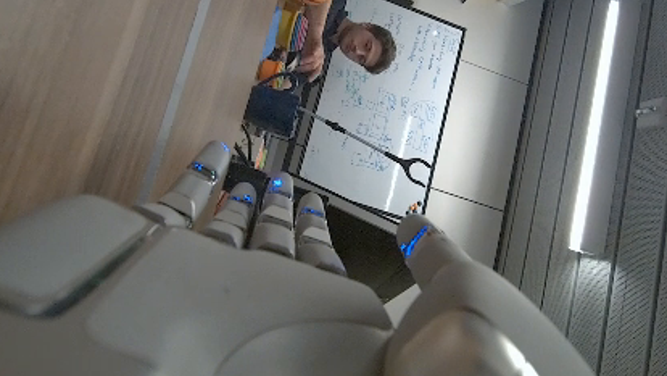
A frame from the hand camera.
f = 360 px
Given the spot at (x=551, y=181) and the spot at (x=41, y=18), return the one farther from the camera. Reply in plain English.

The farther one is the spot at (x=551, y=181).

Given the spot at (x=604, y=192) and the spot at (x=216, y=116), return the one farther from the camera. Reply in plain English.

The farther one is the spot at (x=604, y=192).

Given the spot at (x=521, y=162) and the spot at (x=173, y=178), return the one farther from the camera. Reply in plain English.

The farther one is the spot at (x=521, y=162).

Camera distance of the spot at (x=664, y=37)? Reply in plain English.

5 feet, roughly.

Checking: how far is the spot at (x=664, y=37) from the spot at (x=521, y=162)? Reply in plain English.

About 3 feet apart.

